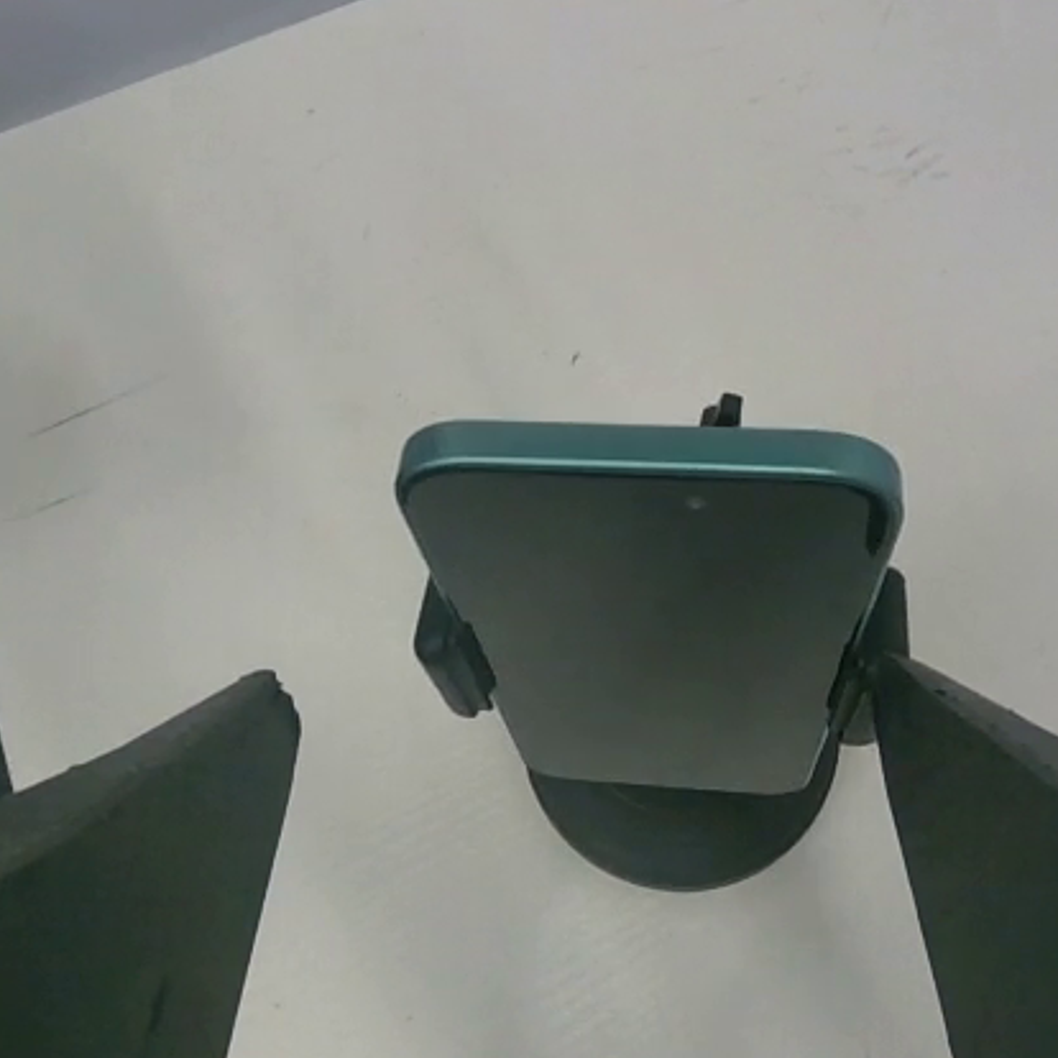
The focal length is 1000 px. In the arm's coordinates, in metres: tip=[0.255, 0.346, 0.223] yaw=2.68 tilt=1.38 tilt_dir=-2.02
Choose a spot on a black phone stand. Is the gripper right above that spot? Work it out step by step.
Black phone stand: at (668, 839)
Going straight down, the gripper lands at: (620, 923)
Offset right in the image ≈ 0.017 m
Offset up in the image ≈ 0.024 m
Image right, in the arm's axes = (cos(yaw), sin(yaw)) = (cos(2.68), sin(2.68)) = (-0.895, 0.445)
Image up, in the arm's axes = (-sin(yaw), cos(yaw)) = (-0.445, -0.895)
Move = offset right × image right + offset up × image up = 0.017 × (-0.895, 0.445) + 0.024 × (-0.445, -0.895) = (-0.026, -0.014) m
Target = tip + move = (0.255, 0.346) + (-0.026, -0.014) = (0.229, 0.332) m
Distance to move = √((-0.026)² + (-0.014)²) = 0.030 m
Lined up (within 0.02 m)? 0.030 ≥ 0.02, so no
